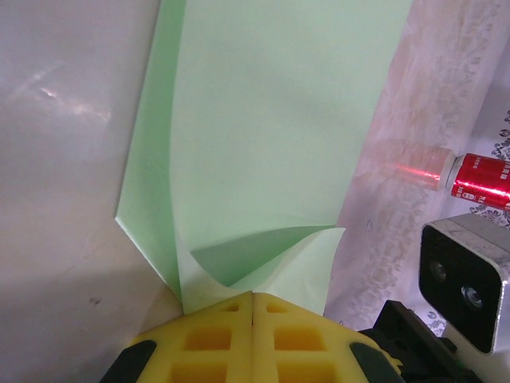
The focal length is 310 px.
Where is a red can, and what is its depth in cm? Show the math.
Position in the image: (479, 179)
Edges: (476, 201), (489, 157)
Size in the image = √((489 - 476)² + (201 - 157)²) = 46 px
True size ≈ 6.4 cm
Depth = focal length · true size / size in the image = 310 · 6.4 / 46 = 43.1 cm
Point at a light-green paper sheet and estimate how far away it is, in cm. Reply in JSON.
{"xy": [260, 92], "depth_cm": 7.1}
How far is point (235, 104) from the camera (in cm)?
6.6
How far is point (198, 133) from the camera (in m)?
0.06
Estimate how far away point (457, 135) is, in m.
0.38
